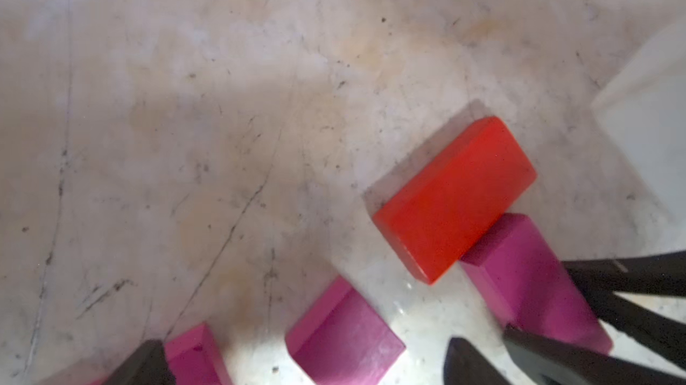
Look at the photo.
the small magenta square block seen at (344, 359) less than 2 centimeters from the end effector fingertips No.
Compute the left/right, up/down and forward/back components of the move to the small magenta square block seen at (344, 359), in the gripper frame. Right by 1.5 centimeters / down by 2.6 centimeters / forward by 1.8 centimeters.
